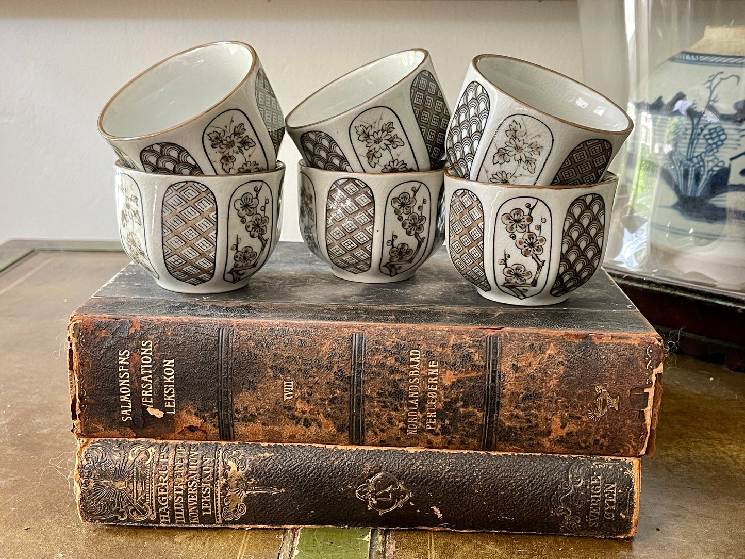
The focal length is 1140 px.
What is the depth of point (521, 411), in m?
0.47
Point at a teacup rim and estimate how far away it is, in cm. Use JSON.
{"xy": [604, 181], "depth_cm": 48.6}
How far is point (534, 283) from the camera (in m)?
0.49
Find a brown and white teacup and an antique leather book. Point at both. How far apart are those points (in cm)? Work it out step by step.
Brown and white teacup: at (197, 114), depth ~ 51.6 cm
Antique leather book: at (364, 364), depth ~ 47.4 cm
Difference across the image ~ 13.4 cm
Depth difference = 51.6 - 47.4 = 4.2 cm
Distance = sqrt(difference across the image**2 + depth difference**2) = sqrt(13.4**2 + 4.2**2) = 14.0 cm
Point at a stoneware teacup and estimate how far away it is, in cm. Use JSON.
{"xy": [532, 126], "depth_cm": 45.9}
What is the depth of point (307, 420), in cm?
48.0
